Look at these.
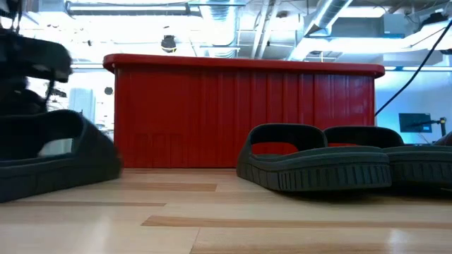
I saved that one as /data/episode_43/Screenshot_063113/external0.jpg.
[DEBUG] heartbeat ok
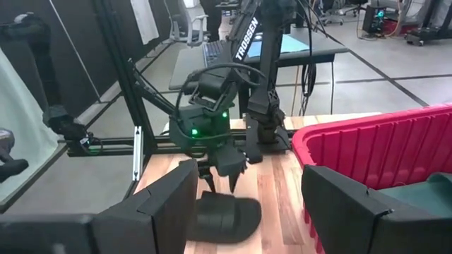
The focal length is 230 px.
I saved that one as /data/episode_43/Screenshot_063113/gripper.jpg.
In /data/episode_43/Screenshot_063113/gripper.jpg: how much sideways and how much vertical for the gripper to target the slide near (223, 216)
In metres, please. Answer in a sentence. To center the slide near (223, 216) on the tool axis, the gripper moves 0.016 m to the left and 0.282 m down.
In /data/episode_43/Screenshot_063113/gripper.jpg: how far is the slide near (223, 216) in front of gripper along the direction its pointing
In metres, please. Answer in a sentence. The slide near (223, 216) lies ahead of the gripper tips, along the gripper axis, by 0.283 m.
